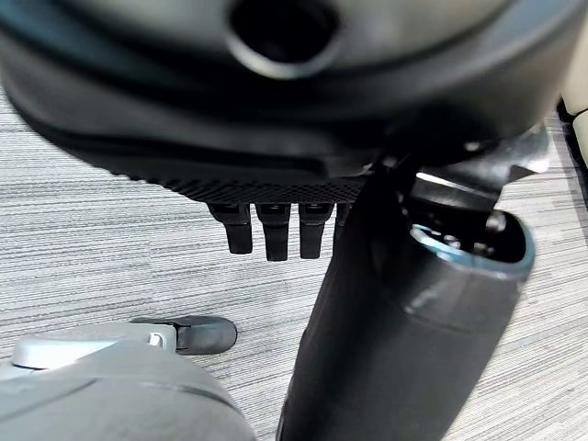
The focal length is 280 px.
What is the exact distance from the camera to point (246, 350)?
1.902 ft

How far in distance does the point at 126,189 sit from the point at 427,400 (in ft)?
2.021

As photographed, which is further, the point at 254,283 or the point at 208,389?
the point at 254,283

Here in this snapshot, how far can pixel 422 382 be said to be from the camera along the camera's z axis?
0.210 feet

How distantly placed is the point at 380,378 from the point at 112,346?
23.0 centimetres

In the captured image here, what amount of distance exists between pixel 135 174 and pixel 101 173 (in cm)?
59.6

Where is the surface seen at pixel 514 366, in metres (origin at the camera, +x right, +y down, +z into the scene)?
(0.552, 0.360, 0.744)

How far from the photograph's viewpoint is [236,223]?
0.141 metres

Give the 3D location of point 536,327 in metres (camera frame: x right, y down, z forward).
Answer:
(0.640, 0.270, 0.779)

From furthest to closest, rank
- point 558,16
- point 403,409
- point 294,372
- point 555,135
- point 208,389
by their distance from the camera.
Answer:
point 555,135
point 208,389
point 294,372
point 403,409
point 558,16

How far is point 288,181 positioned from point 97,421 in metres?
0.100

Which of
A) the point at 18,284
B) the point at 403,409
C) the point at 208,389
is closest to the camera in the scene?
the point at 403,409

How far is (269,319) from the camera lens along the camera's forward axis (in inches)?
23.25

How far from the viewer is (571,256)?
33.27 inches

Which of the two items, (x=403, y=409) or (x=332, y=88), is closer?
(x=332, y=88)

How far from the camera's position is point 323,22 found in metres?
0.039

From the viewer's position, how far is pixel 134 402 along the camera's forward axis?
106 mm

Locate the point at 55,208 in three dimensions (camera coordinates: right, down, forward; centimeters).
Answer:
(-45.8, -4.2, 50.6)

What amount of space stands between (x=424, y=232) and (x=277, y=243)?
12.2cm

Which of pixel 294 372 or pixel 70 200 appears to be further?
pixel 70 200

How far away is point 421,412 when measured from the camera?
0.223 feet

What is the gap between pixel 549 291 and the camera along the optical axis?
0.806 meters

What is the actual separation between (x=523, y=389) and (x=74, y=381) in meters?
1.000
